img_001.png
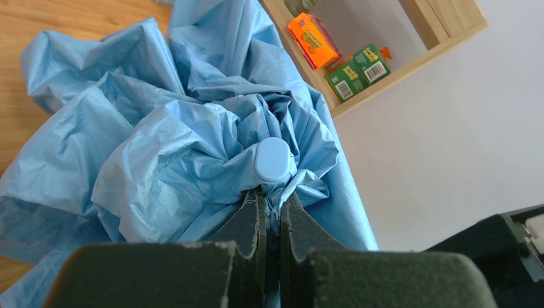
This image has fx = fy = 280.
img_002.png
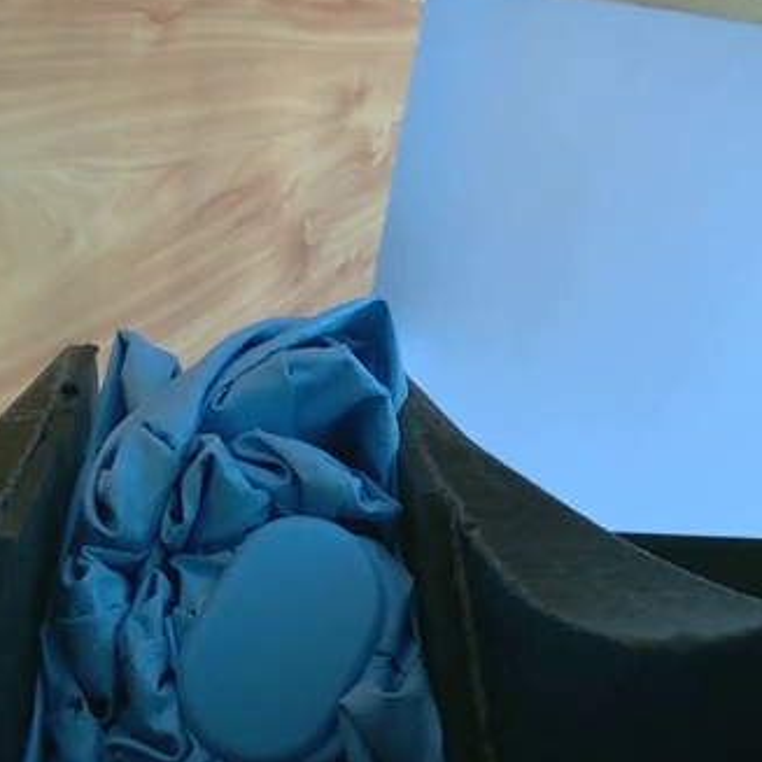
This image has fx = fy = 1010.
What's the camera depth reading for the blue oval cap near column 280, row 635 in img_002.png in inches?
3.8 inches.
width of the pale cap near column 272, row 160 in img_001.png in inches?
0.6 inches.
